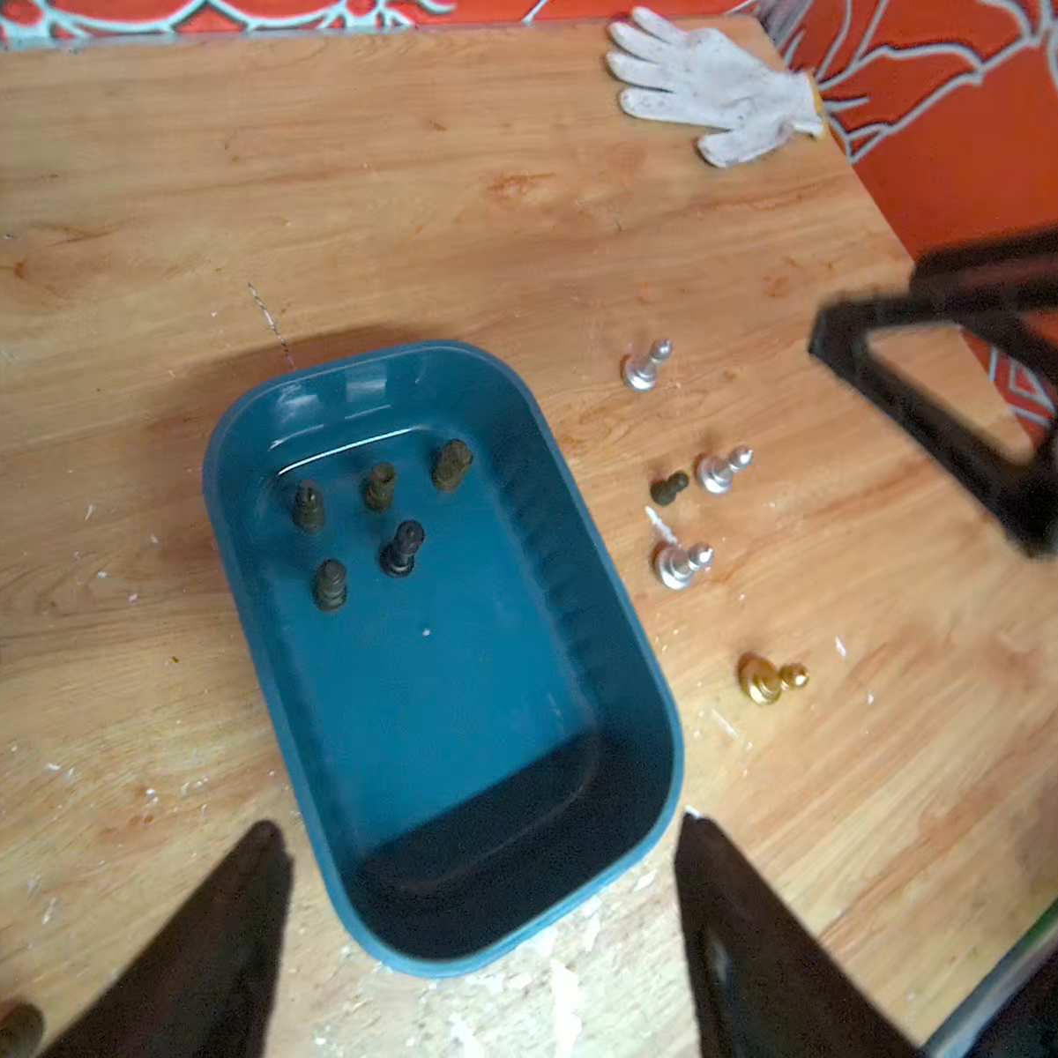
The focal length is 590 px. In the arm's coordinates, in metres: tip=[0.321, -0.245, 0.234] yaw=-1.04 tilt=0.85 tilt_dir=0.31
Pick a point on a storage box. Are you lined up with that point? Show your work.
Storage box: at (443, 714)
Going straight down, the gripper lands at: (366, 781)
Error right in the image ≈ 0.037 m
Error up in the image ≈ 0.029 m
Image right, in the arm's axes = (cos(yaw), sin(yaw)) = (cos(-1.04), sin(-1.04)) = (0.506, -0.862)
Image up, in the arm's axes = (-sin(yaw), cos(yaw)) = (0.862, 0.506)
Move = error right × image right + error up × image up = 0.037 × (0.506, -0.862) + 0.029 × (0.862, 0.506) = (0.044, -0.017) m
New position = tip + move = (0.321, -0.245) + (0.044, -0.017) = (0.365, -0.262) m
Distance to move = √(0.044² + (-0.017)²) = 0.047 m
Lined up (within 0.02 m)? 0.047 ≥ 0.02, so no
